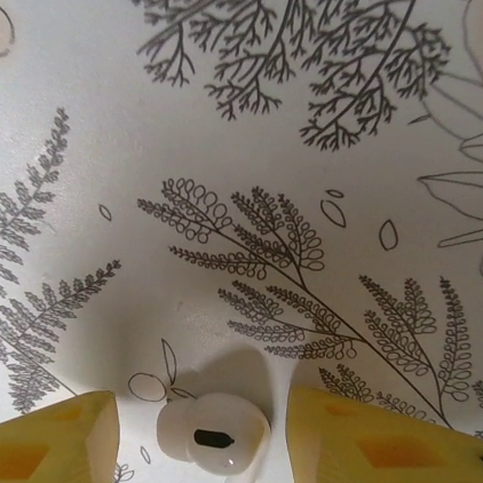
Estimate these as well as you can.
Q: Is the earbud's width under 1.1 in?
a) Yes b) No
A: a) Yes
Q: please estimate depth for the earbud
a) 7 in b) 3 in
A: b) 3 in
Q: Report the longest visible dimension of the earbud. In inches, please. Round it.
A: 1 in.
